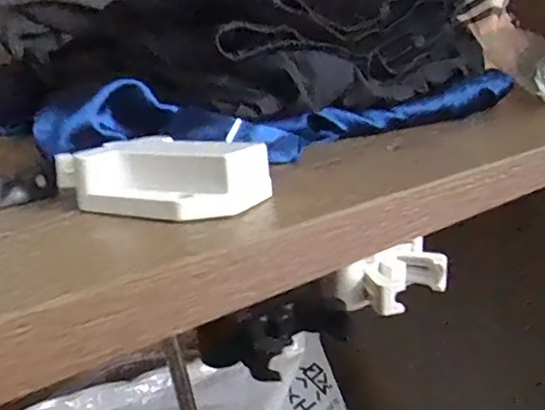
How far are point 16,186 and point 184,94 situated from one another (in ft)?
0.310

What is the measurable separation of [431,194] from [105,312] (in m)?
0.112

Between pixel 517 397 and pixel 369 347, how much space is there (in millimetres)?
201

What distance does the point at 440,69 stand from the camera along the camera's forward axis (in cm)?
30.7

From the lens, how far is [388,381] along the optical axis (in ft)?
2.520

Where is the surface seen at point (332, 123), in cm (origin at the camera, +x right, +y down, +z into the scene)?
(2.9, -3.9, 25.1)

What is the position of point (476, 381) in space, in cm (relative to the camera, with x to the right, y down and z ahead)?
(27.1, 23.3, 69.3)

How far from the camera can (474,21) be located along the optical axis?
1.350 ft

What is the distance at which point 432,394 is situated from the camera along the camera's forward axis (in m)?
0.737

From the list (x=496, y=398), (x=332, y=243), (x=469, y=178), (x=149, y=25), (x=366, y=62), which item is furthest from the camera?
(x=496, y=398)

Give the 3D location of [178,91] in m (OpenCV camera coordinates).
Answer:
(-0.044, -0.054, 0.248)

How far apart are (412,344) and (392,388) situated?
8.8cm

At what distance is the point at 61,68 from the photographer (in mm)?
356

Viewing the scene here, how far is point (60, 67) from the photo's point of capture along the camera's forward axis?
35.8 cm

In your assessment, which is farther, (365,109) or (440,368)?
(440,368)

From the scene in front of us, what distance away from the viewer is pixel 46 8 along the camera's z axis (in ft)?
1.334

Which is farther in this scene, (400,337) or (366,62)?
(400,337)

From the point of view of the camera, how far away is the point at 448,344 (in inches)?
27.35

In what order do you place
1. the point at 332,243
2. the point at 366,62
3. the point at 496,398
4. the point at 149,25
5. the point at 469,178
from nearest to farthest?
1. the point at 332,243
2. the point at 469,178
3. the point at 366,62
4. the point at 149,25
5. the point at 496,398

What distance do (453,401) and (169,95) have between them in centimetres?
64.6

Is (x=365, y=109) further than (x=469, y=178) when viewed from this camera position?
Yes

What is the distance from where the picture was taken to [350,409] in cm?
80.5

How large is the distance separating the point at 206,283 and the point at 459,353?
0.651 m
